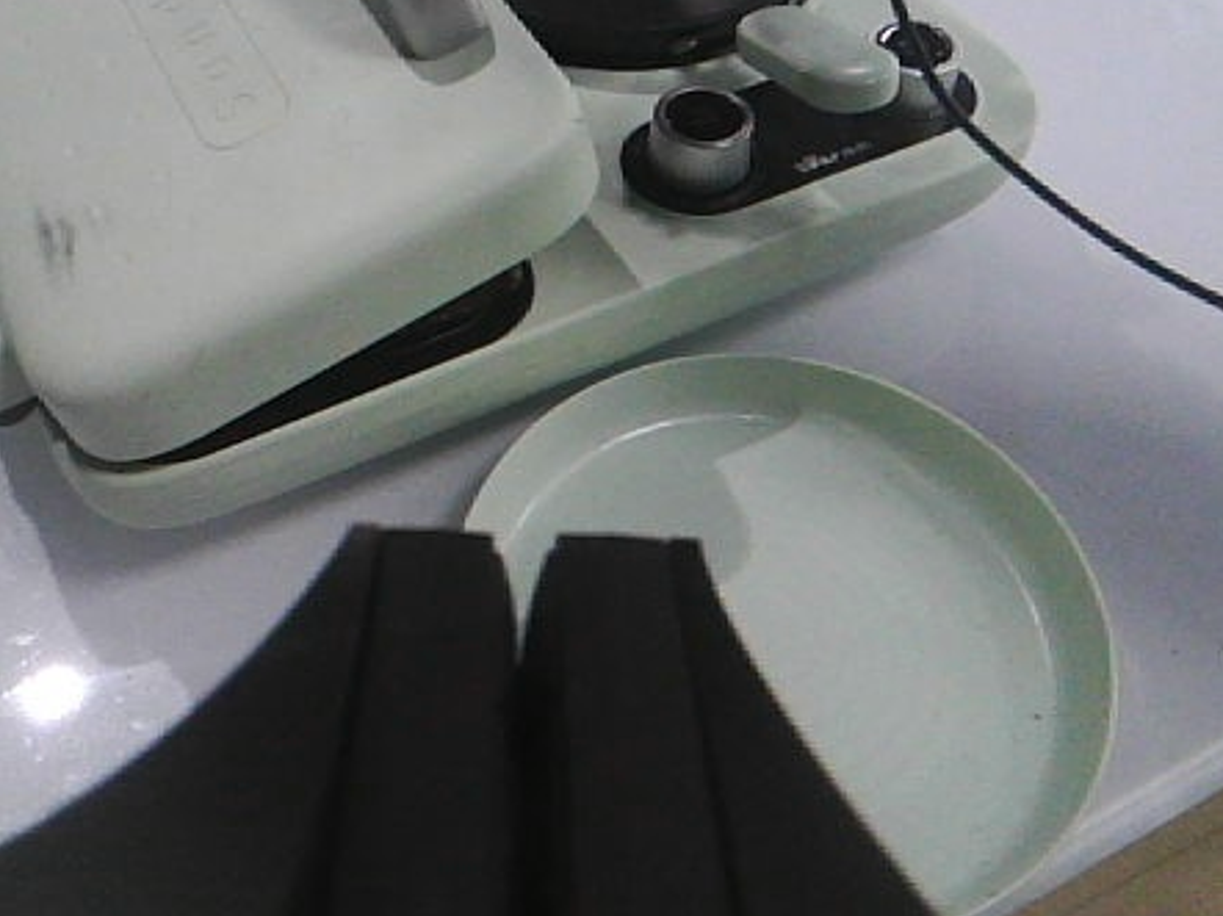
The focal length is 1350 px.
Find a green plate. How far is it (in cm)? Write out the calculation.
Location: (908, 593)
Opposite edges: (585, 394), (1094, 776)
Apparent span = √((1094 - 585)² + (776 - 394)²) = 636 px
Actual span ≈ 17.7 cm
Depth = focal length · actual span / apparent span = 1350 · 17.7 / 636 = 37.6 cm
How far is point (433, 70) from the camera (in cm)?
37.1
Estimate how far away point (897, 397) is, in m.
0.432
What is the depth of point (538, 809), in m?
0.085
